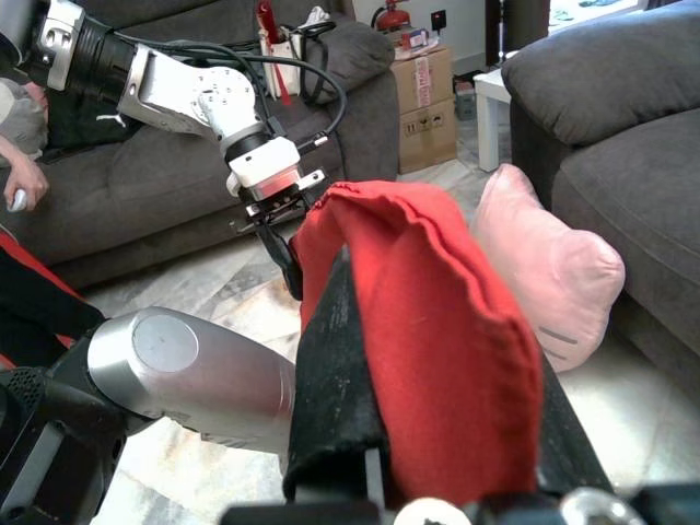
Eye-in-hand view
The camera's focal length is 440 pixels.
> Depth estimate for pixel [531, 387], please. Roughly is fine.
0.07 meters
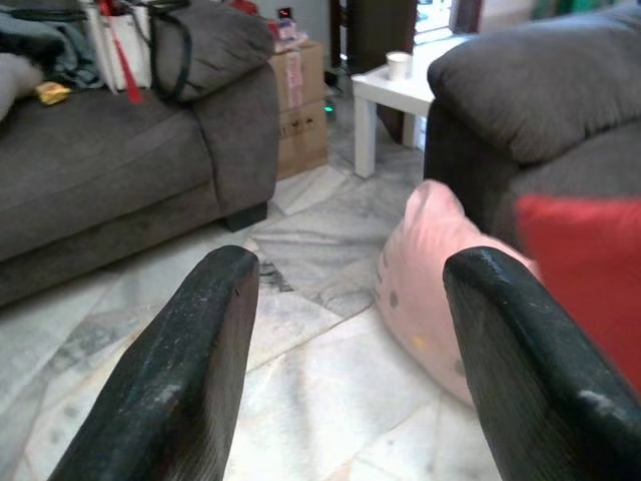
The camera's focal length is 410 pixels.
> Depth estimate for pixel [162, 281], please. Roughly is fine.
1.03 meters
